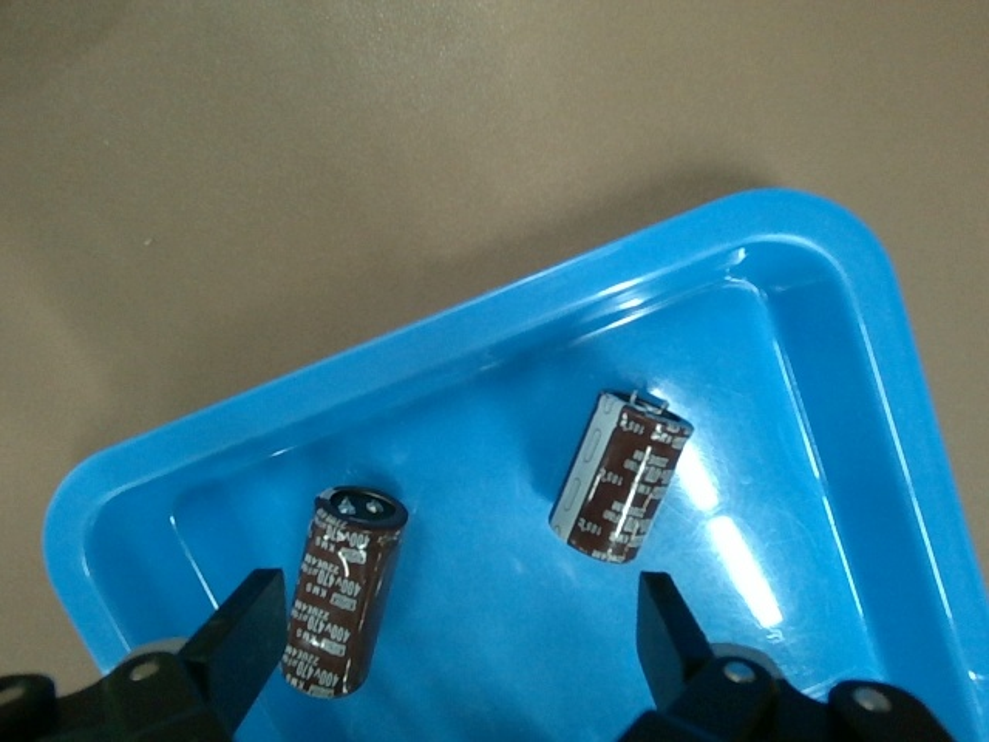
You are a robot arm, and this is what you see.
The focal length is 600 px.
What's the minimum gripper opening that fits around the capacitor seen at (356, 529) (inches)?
1.1 in, roughly.
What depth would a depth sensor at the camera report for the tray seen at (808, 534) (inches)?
Approximately 8.0 in.
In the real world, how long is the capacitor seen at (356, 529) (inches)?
That's around 2.6 in.
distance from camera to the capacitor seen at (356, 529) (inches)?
The camera is 7.0 in from the capacitor seen at (356, 529).
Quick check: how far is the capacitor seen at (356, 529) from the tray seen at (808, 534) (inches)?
roughly 5.9 in
